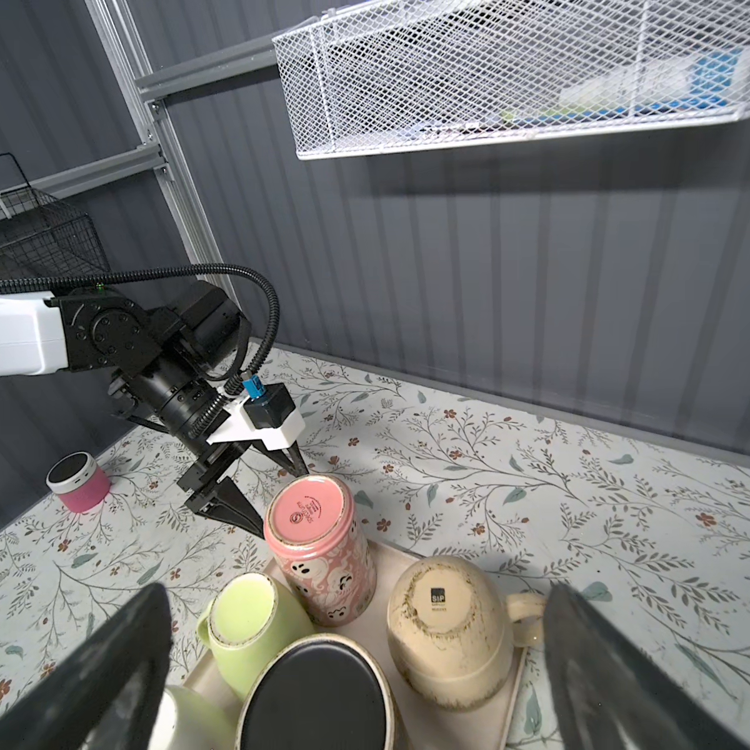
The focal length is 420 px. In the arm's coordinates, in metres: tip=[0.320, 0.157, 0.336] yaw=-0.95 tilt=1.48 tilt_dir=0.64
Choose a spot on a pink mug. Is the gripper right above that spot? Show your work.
Pink mug: pixel (317, 546)
Where the gripper would land: below the picture
Error right in the picture: about -0.075 m
Error up in the picture: about 0.170 m
Picture right, in the arm's axes = (cos(yaw), sin(yaw)) = (cos(-0.95), sin(-0.95)) = (0.582, -0.813)
Picture up, in the arm's axes = (-sin(yaw), cos(yaw)) = (0.813, 0.582)
Move = error right * picture right + error up * picture up = -0.075 * (0.582, -0.813) + 0.170 * (0.813, 0.582) = (0.095, 0.160) m
New position = tip + move = (0.320, 0.157) + (0.095, 0.160) = (0.415, 0.317) m
Distance to move = sqrt(0.095^2 + 0.160^2) = 0.186 m
Lined up (within 0.02 m)? 0.186 >= 0.02, so no
